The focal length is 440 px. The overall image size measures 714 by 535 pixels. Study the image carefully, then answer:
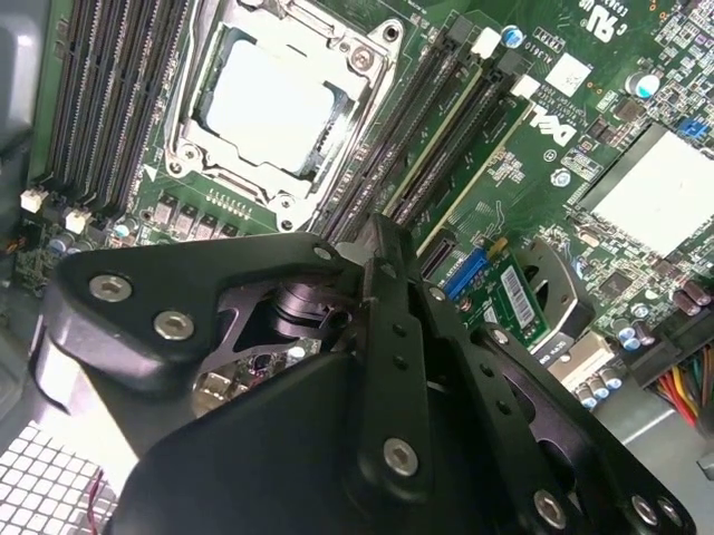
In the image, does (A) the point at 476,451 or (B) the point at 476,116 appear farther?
(B) the point at 476,116

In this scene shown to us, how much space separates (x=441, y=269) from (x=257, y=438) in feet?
0.545

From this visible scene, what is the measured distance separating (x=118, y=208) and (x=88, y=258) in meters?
0.154

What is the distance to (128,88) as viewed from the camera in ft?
0.589

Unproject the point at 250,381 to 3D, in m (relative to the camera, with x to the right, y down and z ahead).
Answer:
(-0.060, 0.067, 0.253)

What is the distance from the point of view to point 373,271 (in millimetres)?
123

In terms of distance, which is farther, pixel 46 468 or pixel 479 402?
pixel 46 468

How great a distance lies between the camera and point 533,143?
0.183m

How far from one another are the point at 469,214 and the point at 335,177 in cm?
6.3

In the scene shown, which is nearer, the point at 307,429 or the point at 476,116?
the point at 307,429

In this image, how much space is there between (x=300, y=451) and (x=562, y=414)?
0.067m

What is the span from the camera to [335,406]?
7.6cm

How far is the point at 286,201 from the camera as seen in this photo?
0.200m

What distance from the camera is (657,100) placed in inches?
6.73

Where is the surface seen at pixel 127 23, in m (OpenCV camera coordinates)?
(-0.087, -0.092, 0.168)

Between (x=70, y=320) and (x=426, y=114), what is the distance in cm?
15.0

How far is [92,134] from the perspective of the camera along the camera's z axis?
0.190 m

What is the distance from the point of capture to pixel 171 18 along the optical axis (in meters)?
0.166

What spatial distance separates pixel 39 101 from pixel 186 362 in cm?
18.3

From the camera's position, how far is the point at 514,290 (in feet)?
0.562

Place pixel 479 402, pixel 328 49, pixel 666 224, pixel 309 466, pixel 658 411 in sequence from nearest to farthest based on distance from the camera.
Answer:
pixel 309 466
pixel 479 402
pixel 328 49
pixel 666 224
pixel 658 411

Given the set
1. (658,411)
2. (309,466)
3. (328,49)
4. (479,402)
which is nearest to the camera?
(309,466)

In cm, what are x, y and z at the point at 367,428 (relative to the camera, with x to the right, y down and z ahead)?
(0.2, 2.4, 6.6)
